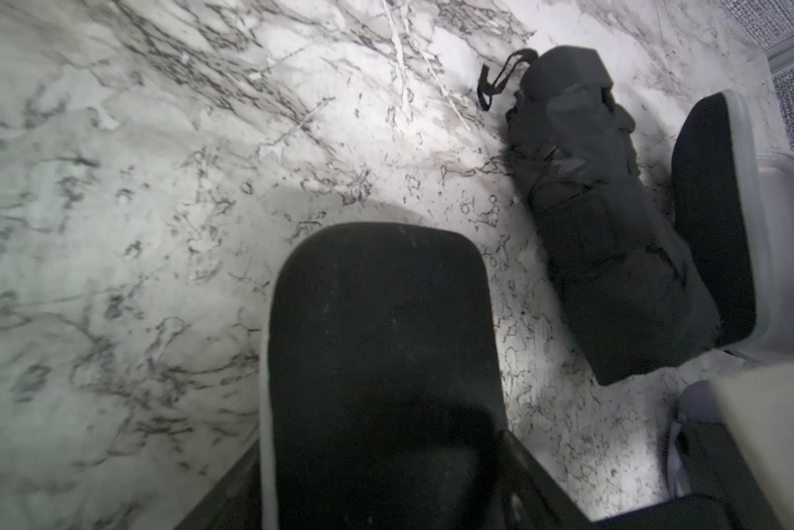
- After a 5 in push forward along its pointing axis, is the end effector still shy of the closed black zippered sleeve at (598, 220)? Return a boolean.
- False
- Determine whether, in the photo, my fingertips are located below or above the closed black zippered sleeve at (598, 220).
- In the photo, the fingertips are below the closed black zippered sleeve at (598, 220).
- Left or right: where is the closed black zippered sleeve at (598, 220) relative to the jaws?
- I'd say right.
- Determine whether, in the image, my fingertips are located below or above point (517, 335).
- In the image, the fingertips are below point (517, 335).
